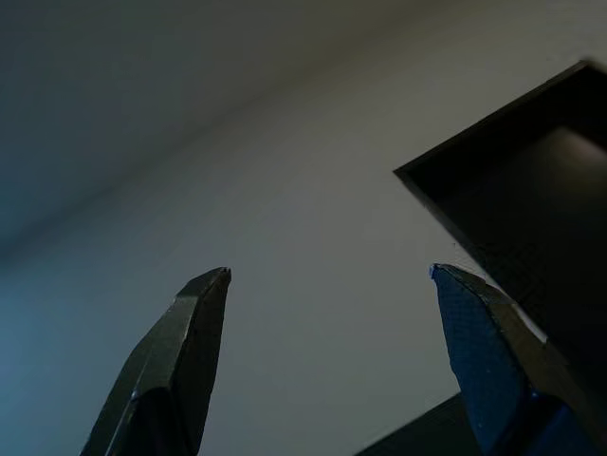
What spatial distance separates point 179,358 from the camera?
0.078 m
